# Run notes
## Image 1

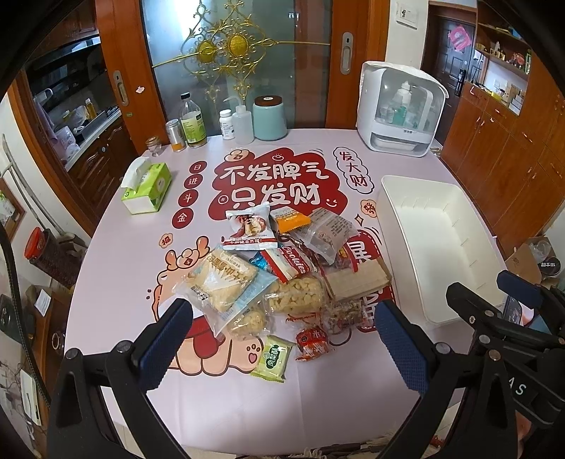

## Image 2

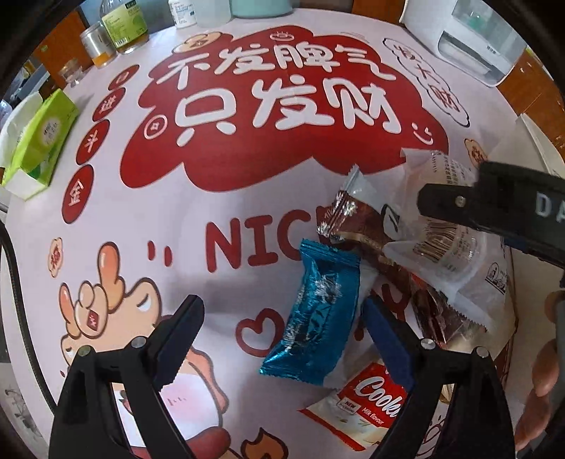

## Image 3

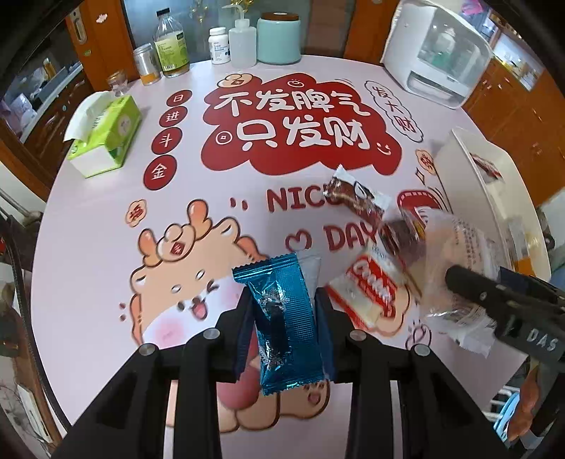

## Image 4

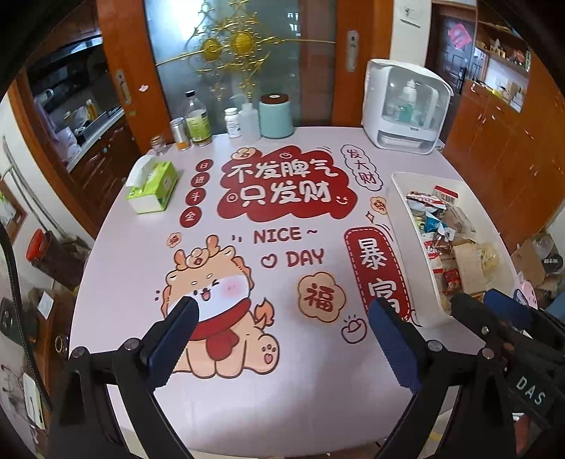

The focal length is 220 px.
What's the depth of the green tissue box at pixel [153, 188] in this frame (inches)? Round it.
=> 17in
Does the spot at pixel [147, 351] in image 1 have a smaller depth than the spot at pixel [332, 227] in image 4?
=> yes
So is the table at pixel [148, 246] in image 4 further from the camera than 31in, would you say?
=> no
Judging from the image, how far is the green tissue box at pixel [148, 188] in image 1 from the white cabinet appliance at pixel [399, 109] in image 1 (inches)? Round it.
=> 29in
